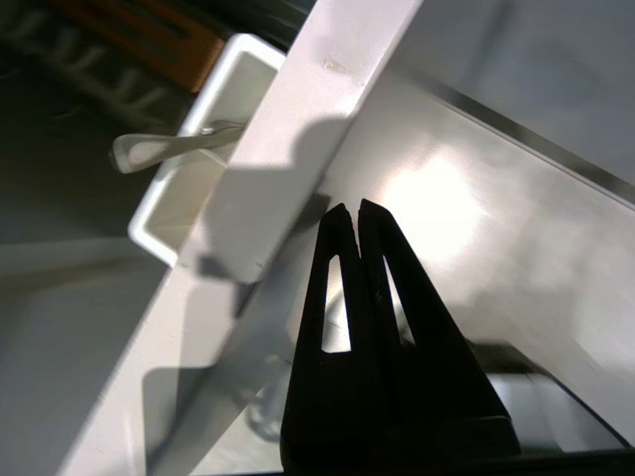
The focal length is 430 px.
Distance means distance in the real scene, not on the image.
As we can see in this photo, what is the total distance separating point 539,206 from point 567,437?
0.428m

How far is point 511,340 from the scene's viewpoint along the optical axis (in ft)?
2.724

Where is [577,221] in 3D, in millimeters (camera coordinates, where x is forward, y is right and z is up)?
(802, 492, 32)

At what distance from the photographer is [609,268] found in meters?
0.784

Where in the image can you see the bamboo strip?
[169, 39]

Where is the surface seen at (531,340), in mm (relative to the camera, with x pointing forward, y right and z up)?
(819, 414, -200)

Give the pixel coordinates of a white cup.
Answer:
(195, 172)

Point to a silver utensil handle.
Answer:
[165,147]

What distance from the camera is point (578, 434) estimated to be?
0.560 metres

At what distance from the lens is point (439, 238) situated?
0.875 meters

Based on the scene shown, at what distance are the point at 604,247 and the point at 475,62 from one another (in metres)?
0.464

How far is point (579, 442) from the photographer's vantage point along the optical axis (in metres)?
0.566

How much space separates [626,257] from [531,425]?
0.403m

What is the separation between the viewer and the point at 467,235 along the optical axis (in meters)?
0.859

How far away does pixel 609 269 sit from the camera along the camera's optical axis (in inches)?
30.87

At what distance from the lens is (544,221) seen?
0.818 meters

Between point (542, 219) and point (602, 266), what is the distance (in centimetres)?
13.7
